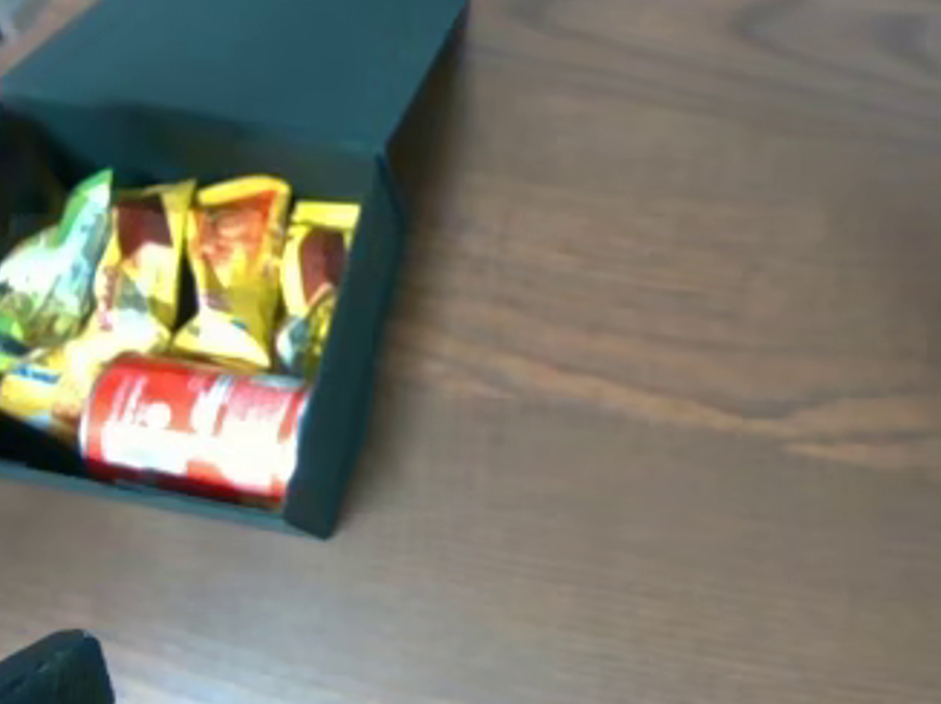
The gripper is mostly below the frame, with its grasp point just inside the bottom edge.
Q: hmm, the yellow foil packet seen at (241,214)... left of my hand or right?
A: left
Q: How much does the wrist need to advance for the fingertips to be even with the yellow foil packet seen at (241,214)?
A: 0.403 m
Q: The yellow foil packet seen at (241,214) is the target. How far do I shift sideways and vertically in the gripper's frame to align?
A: left 0.163 m, then down 0.063 m
